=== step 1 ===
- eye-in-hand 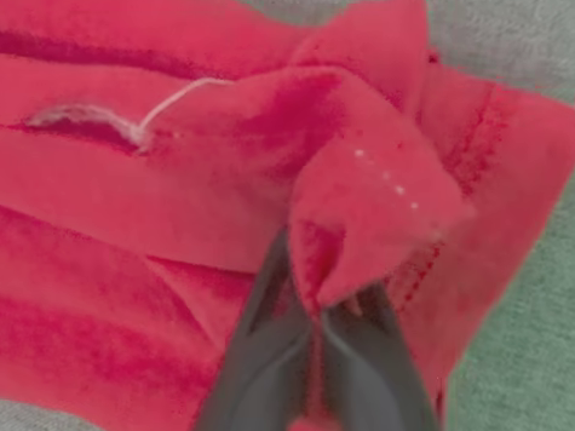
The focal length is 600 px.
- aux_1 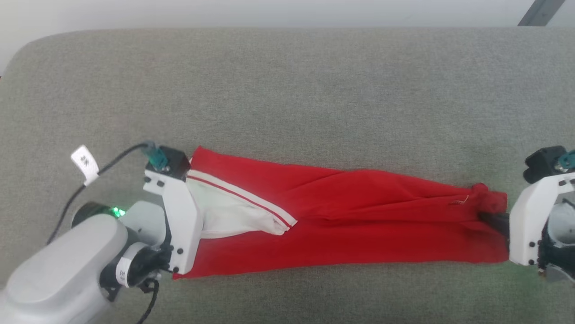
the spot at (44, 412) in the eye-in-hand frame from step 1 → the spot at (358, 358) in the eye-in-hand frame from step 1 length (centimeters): 11
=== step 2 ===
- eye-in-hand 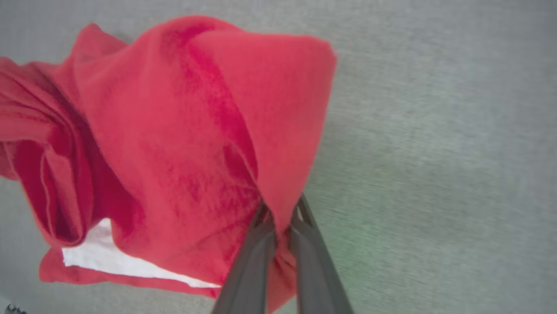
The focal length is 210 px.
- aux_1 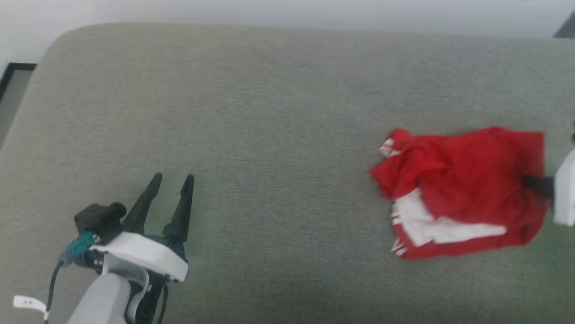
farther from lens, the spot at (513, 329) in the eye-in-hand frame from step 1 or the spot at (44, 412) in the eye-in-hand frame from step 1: spot at (44, 412) in the eye-in-hand frame from step 1
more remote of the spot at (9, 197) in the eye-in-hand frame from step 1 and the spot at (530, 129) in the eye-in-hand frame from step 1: spot at (9, 197) in the eye-in-hand frame from step 1
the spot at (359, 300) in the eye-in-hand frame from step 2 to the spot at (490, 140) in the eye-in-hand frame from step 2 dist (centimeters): 13
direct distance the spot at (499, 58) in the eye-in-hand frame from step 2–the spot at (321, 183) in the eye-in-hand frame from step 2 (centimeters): 14
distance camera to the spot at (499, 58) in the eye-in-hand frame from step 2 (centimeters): 13
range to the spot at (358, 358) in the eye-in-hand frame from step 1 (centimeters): 7
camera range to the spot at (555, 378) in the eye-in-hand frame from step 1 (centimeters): 12
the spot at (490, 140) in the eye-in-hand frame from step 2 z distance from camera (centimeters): 13
